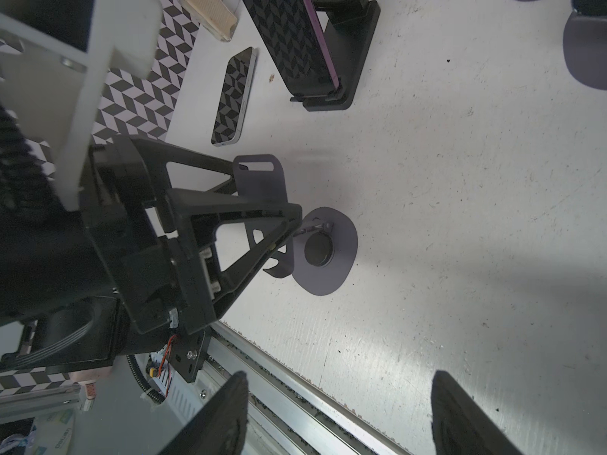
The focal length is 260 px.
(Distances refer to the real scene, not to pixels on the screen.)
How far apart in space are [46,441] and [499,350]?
79.4 cm

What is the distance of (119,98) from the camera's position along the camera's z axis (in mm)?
575

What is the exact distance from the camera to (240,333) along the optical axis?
1.025 feet

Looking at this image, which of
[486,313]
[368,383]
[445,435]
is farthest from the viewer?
[368,383]

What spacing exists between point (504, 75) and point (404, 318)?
0.188m

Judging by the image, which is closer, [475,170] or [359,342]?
[475,170]

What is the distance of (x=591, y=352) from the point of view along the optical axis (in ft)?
0.401

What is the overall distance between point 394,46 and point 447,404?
285 millimetres

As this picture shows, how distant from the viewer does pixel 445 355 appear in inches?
6.62

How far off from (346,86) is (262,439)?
1.151ft

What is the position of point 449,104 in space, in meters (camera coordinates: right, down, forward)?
(0.121, -0.094, 0.203)

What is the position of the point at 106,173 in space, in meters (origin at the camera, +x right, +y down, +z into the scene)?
(-0.095, -0.024, 0.136)

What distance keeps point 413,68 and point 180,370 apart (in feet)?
1.430

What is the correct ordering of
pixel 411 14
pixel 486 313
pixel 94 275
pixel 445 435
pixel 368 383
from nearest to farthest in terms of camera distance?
pixel 445 435 → pixel 94 275 → pixel 486 313 → pixel 368 383 → pixel 411 14

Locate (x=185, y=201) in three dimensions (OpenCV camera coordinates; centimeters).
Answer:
(-5.0, -1.0, 11.6)

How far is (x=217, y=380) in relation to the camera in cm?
31.6

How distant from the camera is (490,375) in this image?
0.149m

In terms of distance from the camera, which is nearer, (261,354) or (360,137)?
(360,137)

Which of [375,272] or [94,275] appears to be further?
[375,272]

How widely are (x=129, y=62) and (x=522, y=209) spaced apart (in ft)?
0.741

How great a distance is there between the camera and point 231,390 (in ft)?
0.257

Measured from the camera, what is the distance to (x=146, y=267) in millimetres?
121

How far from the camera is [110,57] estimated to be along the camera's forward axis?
110 mm
